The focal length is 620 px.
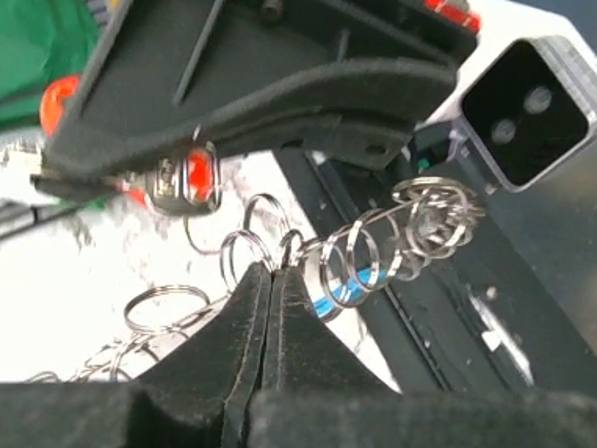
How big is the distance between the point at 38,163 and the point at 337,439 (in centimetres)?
13.1

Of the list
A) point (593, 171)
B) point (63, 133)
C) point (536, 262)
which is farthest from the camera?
point (593, 171)

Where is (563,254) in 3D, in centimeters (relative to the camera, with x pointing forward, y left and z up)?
(56.3, -24.4, -2.8)

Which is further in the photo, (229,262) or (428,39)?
(229,262)

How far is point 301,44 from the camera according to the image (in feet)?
0.611

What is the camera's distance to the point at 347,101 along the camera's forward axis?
0.607 feet

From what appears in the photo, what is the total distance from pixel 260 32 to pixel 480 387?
0.414 metres

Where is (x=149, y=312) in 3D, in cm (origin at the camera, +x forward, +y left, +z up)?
(55.2, 13.3, -7.9)

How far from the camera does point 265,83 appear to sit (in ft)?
0.574

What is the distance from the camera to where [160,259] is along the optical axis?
1.891 feet

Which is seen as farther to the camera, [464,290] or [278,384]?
[464,290]

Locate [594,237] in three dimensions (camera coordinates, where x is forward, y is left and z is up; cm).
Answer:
(57.1, -27.7, -1.2)

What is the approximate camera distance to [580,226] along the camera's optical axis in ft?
1.891

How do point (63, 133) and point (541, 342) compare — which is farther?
point (541, 342)

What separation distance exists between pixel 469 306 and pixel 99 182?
17.69 inches

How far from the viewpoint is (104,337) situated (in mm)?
542

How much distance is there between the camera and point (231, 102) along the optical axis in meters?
0.168

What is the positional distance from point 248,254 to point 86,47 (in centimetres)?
22.8

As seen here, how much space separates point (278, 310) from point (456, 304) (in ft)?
1.505

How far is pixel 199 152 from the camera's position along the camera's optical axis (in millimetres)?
165

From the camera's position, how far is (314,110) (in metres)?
0.187

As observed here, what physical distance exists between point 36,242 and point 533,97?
20.07 inches

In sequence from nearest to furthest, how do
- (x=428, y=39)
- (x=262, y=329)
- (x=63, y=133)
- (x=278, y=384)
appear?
(x=278, y=384) → (x=262, y=329) → (x=63, y=133) → (x=428, y=39)
